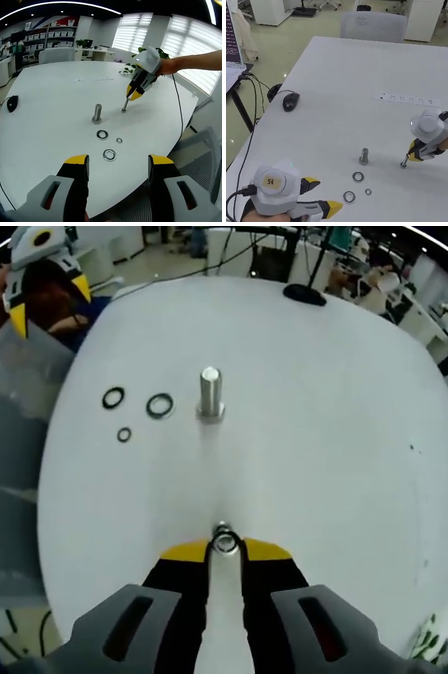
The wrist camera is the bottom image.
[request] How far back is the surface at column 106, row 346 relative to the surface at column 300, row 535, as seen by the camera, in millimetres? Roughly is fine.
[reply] 78
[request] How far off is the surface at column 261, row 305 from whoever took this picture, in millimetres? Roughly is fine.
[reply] 315
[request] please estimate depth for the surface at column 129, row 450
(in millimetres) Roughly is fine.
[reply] 201
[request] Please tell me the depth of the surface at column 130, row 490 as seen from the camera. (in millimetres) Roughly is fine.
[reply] 187
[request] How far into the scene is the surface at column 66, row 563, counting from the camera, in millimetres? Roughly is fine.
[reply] 149
